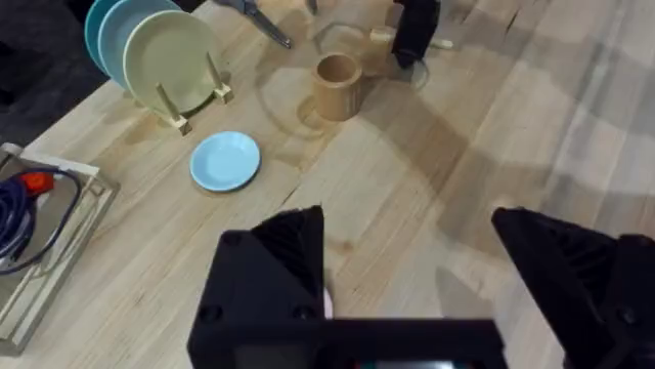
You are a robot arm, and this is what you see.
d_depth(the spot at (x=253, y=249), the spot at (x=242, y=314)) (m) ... 0.023
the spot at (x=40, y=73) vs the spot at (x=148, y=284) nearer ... spot at (x=148, y=284)
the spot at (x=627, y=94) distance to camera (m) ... 0.458
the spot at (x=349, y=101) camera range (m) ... 0.430
